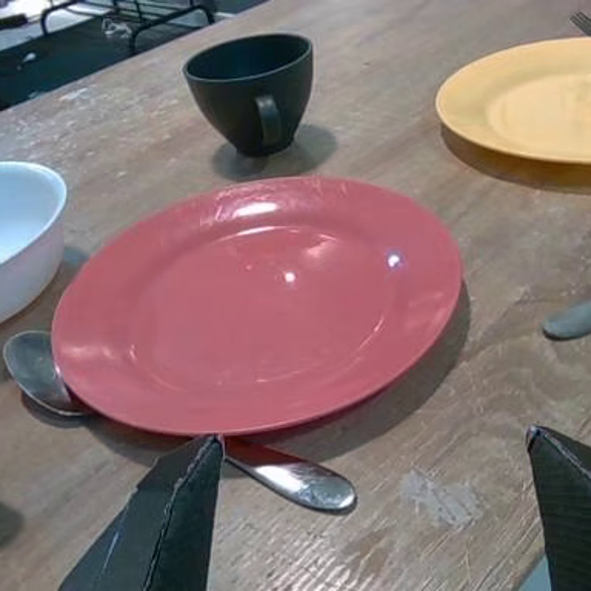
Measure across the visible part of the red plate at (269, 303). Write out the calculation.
Actual size ≈ 20.7 cm
Edge pixels: (54, 347), (460, 266)
Apparent size = sqrt((460 - 54)^2 + (347 - 266)^2) = 414 px
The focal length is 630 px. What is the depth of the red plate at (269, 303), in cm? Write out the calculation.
Depth = focal length * actual size / apparent size = 630 * 20.7 / 414 = 31.5 cm
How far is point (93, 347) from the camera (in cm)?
31.8
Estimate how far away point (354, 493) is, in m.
0.24
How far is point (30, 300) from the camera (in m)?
0.36
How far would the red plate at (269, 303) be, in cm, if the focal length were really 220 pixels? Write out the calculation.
Depth = focal length * actual size / apparent size = 220 * 20.7 / 414 = 11.0 cm
